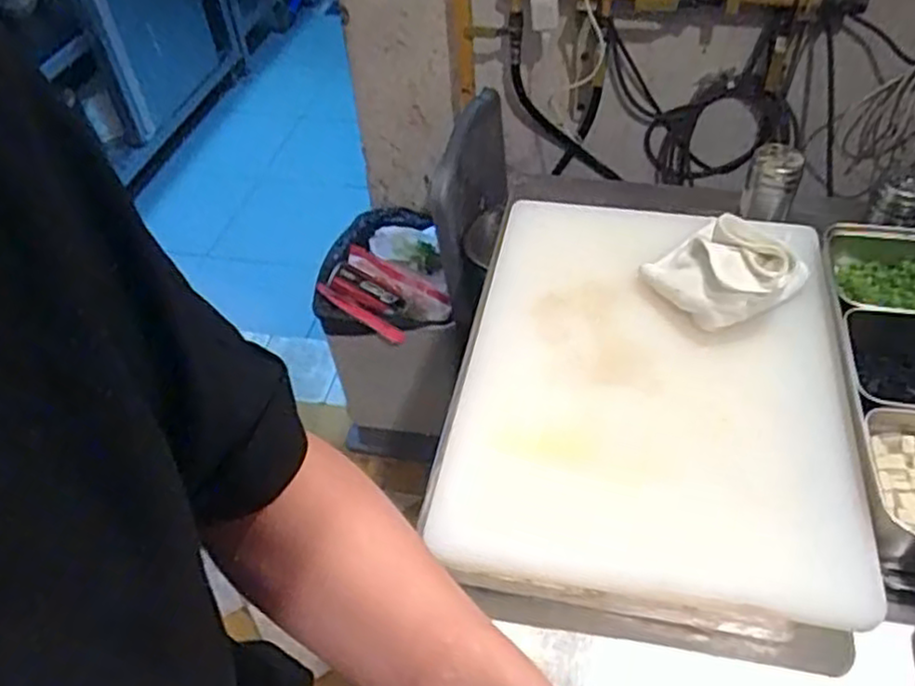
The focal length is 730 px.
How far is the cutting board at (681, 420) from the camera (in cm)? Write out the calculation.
Endpoints: (420, 521), (872, 521)
True size ~ 37.2 cm
Size in the image = 872 - 420 = 452 px
Distance from the camera = focal length * true size / size in the image = 730 * 37.2 / 452 = 60.1 cm
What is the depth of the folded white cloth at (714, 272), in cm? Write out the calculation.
Endpoints: (678, 310), (783, 241)
True size ~ 11.0 cm
Size in the image = sqrt((783 - 678)**2 + (310 - 241)**2) = 126 px
Distance from the camera = focal length * true size / size in the image = 730 * 11.0 / 126 = 63.7 cm
